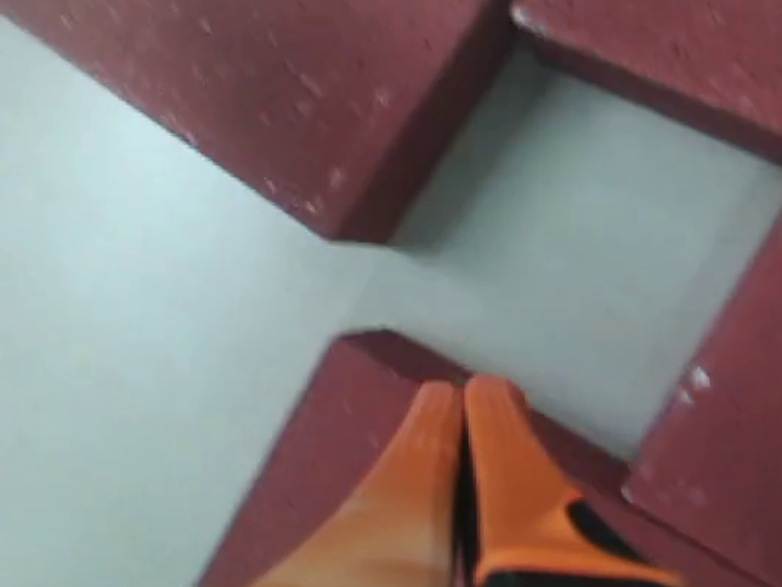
- how far is the loose brick seen at column 281, row 51 off the gripper centerline, left or right in cm? Answer in a sentence.
- The lateral shift required before the jaws line up with the loose brick seen at column 281, row 51 is 6.2 cm to the left.
- How big a vertical shift, in the gripper's frame, aims the gripper at the loose brick seen at column 281, row 51 in cm? Answer in a sentence.
- Relative to where the jaws point in the wrist view, the loose brick seen at column 281, row 51 is 4.6 cm up.
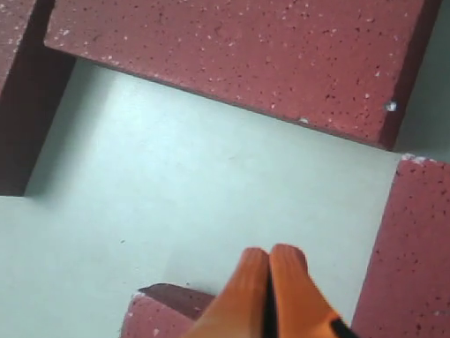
- how far is the bricks seen at column 248, row 36 off the gripper centerline, left or right in cm? Answer in a sentence.
- The lateral shift required before the jaws line up with the bricks seen at column 248, row 36 is 1.1 cm to the left.
- How big a vertical shift, in the gripper's frame, aims the gripper at the bricks seen at column 248, row 36 in cm? Answer in a sentence.
- Relative to where the jaws point in the wrist view, the bricks seen at column 248, row 36 are 5.4 cm up.
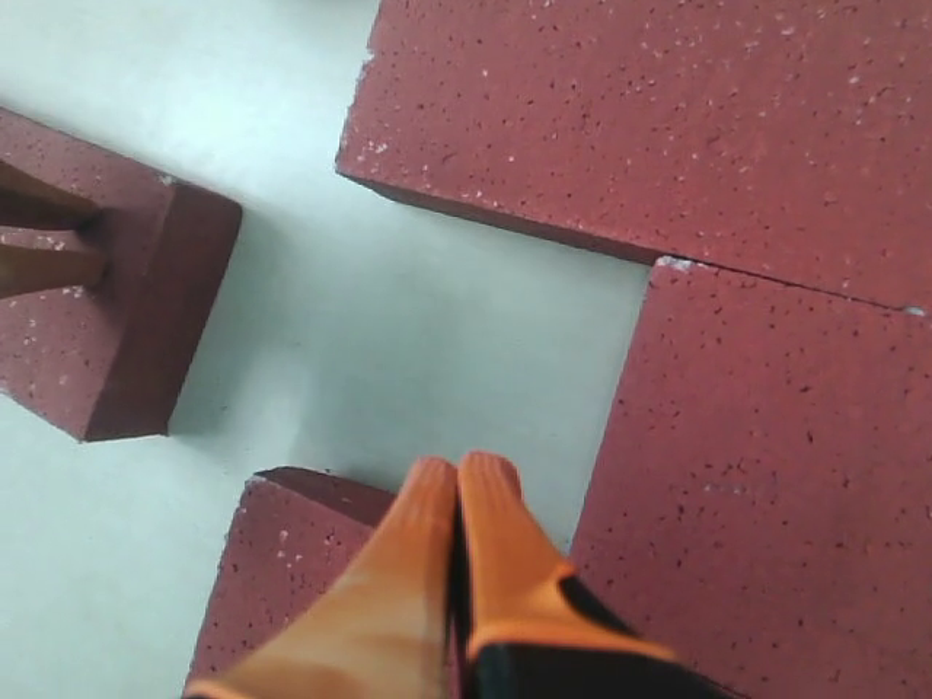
- how far is the bricks seen at column 757, row 131 off the gripper centerline, left or right in cm? Answer in a sentence.
- The lateral shift required before the jaws line up with the bricks seen at column 757, row 131 is 9.2 cm to the right.
- How big a vertical shift, in the gripper's frame, aims the gripper at the bricks seen at column 757, row 131 in cm? Answer in a sentence.
- Relative to where the jaws point in the wrist view, the bricks seen at column 757, row 131 are 4.9 cm up.
